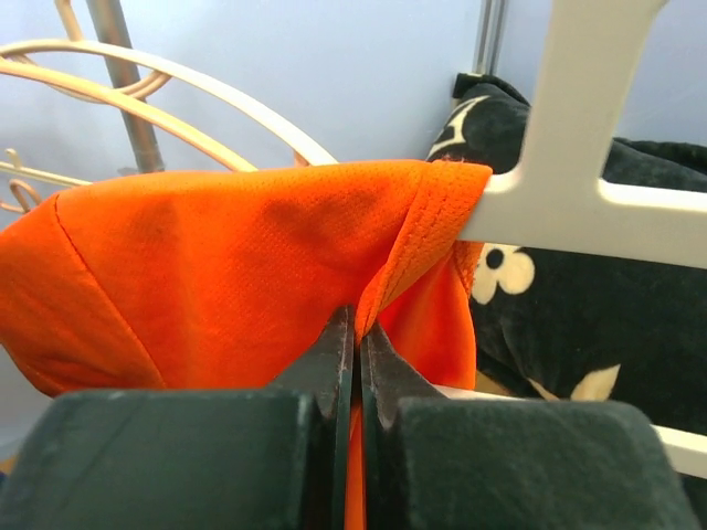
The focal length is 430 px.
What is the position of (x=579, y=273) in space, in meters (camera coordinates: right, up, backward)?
(0.229, -0.004, -0.448)

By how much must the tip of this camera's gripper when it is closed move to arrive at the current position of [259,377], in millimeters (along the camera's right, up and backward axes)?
(-36, -21, -8)

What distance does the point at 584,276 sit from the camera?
445 mm

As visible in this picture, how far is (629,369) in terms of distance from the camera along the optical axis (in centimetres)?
41.4

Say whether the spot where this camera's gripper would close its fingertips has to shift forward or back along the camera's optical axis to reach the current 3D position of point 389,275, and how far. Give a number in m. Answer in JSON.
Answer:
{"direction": "back", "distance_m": 0.034}

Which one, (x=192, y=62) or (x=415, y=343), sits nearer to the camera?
(x=415, y=343)

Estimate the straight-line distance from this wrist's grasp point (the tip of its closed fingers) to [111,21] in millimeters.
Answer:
281

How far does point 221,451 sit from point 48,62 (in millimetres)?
515

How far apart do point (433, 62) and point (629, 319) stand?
47.7 cm

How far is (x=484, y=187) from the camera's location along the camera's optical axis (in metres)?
0.097

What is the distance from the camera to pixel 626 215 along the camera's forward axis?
9.0 cm

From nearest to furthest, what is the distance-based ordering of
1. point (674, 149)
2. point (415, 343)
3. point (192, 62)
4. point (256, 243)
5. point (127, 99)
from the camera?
point (256, 243) → point (415, 343) → point (127, 99) → point (192, 62) → point (674, 149)

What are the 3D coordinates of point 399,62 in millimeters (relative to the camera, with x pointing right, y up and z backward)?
(58, 306, -636)

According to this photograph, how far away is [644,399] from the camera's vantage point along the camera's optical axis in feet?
1.343

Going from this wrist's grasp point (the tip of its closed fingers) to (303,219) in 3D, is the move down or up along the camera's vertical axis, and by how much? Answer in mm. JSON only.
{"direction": "up", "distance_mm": 32}

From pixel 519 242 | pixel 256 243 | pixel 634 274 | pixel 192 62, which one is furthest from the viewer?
pixel 192 62

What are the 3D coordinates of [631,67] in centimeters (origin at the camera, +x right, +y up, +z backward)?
(4.5, 3.4, -7.1)

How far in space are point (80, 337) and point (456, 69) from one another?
0.702 m

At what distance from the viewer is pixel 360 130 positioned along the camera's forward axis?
25.94 inches

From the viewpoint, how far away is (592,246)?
9.6cm

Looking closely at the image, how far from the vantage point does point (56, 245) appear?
13.9 centimetres

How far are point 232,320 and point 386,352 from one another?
6.4 centimetres

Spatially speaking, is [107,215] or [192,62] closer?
[107,215]

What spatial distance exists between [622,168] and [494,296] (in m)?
0.199

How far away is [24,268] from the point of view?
0.486ft

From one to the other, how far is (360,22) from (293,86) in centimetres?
12.6

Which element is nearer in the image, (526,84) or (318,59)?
(318,59)
